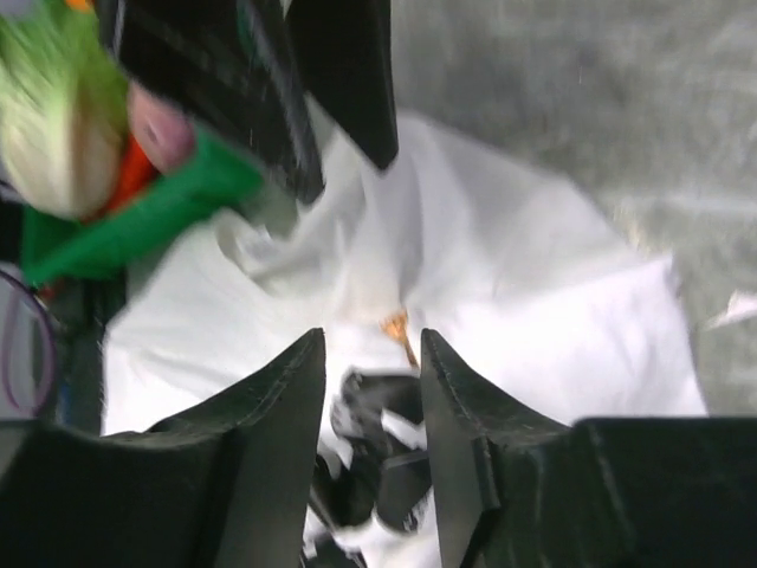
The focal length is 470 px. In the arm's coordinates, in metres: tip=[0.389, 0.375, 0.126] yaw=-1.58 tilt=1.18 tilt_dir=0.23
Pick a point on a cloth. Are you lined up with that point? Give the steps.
Cloth: pixel (477, 241)
Where the gripper would land if it went straight down: (479, 360)
Gap right in the picture ≈ 0.002 m
Gap up in the picture ≈ 0.061 m
Picture right, in the arm's axes = (cos(yaw), sin(yaw)) = (cos(-1.58), sin(-1.58)) = (-0.009, -1.000)
Picture up, in the arm's axes = (-sin(yaw), cos(yaw)) = (1.000, -0.009)
Move = gap right × picture right + gap up × picture up = 0.002 × (-0.009, -1.000) + 0.061 × (1.000, -0.009) = (0.061, -0.003) m
Target = tip + move = (0.389, 0.375) + (0.061, -0.003) = (0.450, 0.372) m
Length of the move = √(0.061² + (-0.003)²) = 0.061 m
Lined up (within 0.02 m)? 0.061 ≥ 0.02, so no
